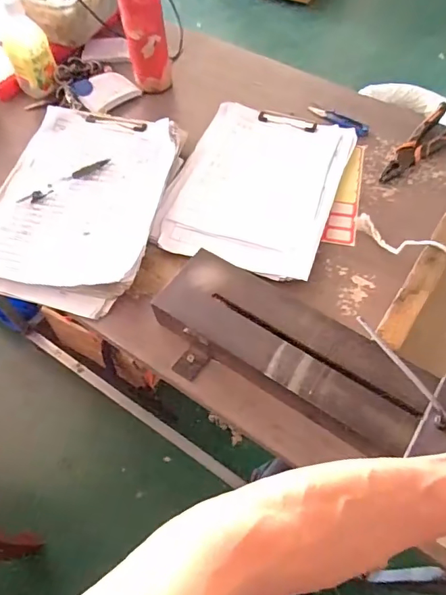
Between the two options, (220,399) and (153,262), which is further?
(153,262)

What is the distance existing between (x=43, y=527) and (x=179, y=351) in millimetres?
784

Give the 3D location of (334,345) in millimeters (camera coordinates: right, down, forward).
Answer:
(122, 53, 502)

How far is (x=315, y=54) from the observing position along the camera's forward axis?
1.829 metres

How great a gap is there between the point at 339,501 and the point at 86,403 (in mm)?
977

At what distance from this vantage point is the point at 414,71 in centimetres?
184.9

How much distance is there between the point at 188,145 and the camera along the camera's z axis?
0.735m

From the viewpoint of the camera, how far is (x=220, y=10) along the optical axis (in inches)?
80.20

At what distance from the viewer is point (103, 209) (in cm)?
64.0

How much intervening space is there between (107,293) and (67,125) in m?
0.307

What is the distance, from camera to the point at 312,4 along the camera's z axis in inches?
78.55

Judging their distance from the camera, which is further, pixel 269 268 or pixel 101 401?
pixel 101 401

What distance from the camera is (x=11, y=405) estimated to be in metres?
1.212

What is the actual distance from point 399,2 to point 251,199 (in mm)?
1782

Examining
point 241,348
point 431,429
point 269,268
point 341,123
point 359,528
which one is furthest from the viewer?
point 341,123

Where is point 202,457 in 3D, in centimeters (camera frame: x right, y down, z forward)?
(-4.8, 37.1, 107.0)

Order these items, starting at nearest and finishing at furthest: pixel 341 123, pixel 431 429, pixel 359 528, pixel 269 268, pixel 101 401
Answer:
1. pixel 359 528
2. pixel 431 429
3. pixel 269 268
4. pixel 341 123
5. pixel 101 401

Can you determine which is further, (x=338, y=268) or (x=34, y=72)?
(x=34, y=72)

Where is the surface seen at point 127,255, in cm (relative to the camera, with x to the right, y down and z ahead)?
(-12.0, -5.2, 58.8)

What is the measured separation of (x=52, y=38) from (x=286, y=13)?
1.484 meters

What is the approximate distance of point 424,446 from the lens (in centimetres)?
43.7

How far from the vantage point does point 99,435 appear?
1.134 meters
